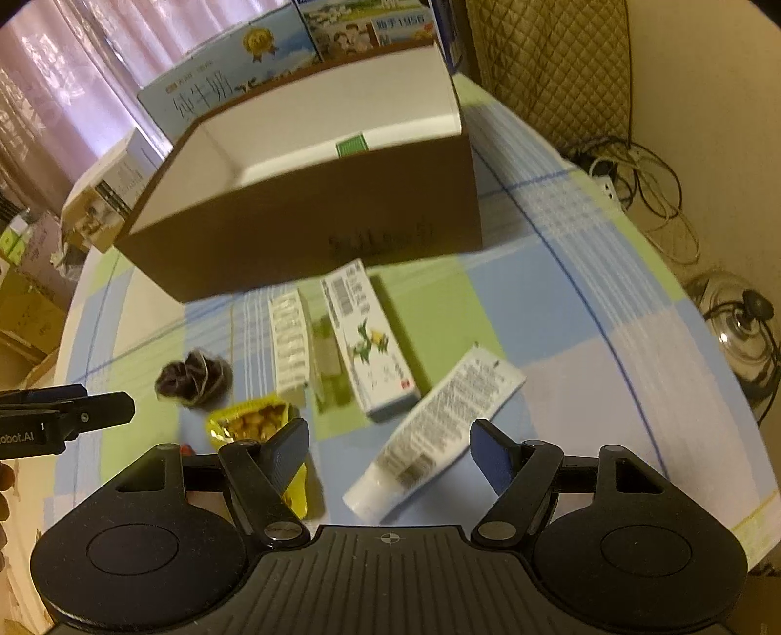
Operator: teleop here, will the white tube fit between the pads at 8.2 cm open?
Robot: yep
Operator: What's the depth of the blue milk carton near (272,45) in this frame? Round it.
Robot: 40 cm
